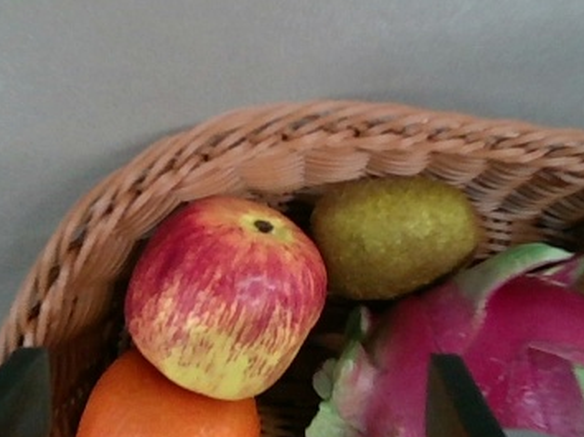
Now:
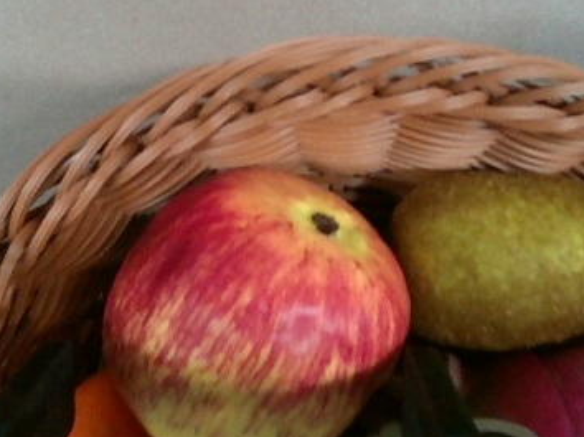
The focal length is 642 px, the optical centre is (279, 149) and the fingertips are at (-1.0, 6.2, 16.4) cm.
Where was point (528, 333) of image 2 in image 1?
[404, 280]
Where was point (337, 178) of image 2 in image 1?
[273, 197]
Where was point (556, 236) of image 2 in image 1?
[411, 214]
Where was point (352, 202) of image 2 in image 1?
[284, 211]
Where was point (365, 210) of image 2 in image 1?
[293, 215]
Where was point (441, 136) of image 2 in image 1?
[333, 160]
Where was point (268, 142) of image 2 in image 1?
[220, 178]
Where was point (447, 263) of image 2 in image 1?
[345, 240]
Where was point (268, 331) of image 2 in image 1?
[234, 293]
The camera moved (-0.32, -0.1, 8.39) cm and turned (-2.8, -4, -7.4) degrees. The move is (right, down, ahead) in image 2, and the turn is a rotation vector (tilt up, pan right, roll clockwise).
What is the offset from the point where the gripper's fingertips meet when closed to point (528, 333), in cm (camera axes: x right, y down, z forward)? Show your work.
In image 1: (404, 280)
Lens distortion: small
With the camera's turn undone = (404, 280) rotated by (2.8, 4, 7.4) degrees = (434, 267)
Disparity in x = 434 - 528 = -94 px
Pixels from centre = 434 - 279 = 155 px
Depth = (focal length × move right - pixels from centre × move ahead) / disparity = (642 × (-0.32) - 155 × 8.39) / (-94) = (-205.44 - 1300.45) / (-94) = -1505.89 / (-94) = 16.0 cm
Right of the camera = (x - centre x) × depth / focal length = (528 - 279) × 16.0 / 642 = 6.2 cm
Down from the camera = (y - centre y) × depth / focal length = (333 - 149) × 16.0 / 642 = 4.6 cm
Offset = (right, down, depth) - fingertips = (6.2, 4.6, 16.0) - (-1.0, 6.2, 16.4) = (7.2, -1.6, -0.4) cm
Is that point where the fingertips would close? no
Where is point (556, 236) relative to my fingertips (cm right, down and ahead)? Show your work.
In image 1: (411, 214)
Lens distortion: small
With the camera's turn undone = (411, 214) rotated by (2.8, 4, 7.4) degrees = (450, 203)
Disparity in x = 450 - 556 = -106 px
Pixels from centre = 450 - 279 = 171 px
Depth = (focal length × move right - pixels from centre × move ahead) / disparity = (642 × (-0.32) - 171 × 8.39) / (-106) = (-205.44 - 1434.69) / (-106) = -1640.13 / (-106) = 15.5 cm
Right of the camera = (x - centre x) × depth / focal length = (556 - 279) × 15.5 / 642 = 6.7 cm
Down from the camera = (y - centre y) × depth / focal length = (236 - 149) × 15.5 / 642 = 2.1 cm
Offset = (right, down, depth) - fingertips = (6.7, 2.1, 15.5) - (-1.0, 6.2, 16.4) = (7.7, -4.1, -0.9) cm
Is that point where the fingertips would close? no
